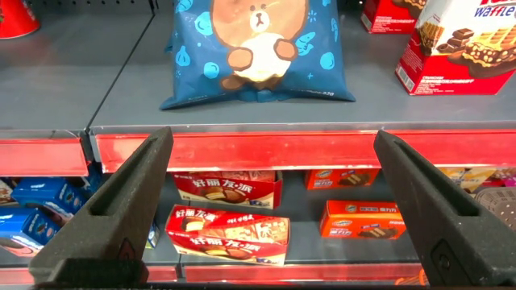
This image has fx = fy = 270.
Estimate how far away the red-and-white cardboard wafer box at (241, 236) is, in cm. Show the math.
Physical size ≈ 23.7 cm
Endpoints: (165, 228), (287, 242)
Size in pixels = √((287 - 165)² + (242 - 228)²) = 123 px
Distance from the camera = focal length · physical size / size in pixels = 270 · 23.7 / 123 = 52.0 cm
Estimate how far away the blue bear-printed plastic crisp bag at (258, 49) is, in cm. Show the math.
Physical size ≈ 16.1 cm
Endpoints: (172, 54), (341, 46)
Size in pixels = √((341 - 172)² + (54 - 46)²) = 169 px
Distance from the camera = focal length · physical size / size in pixels = 270 · 16.1 / 169 = 25.7 cm
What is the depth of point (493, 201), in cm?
28.2
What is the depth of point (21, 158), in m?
0.268
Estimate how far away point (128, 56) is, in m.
0.358
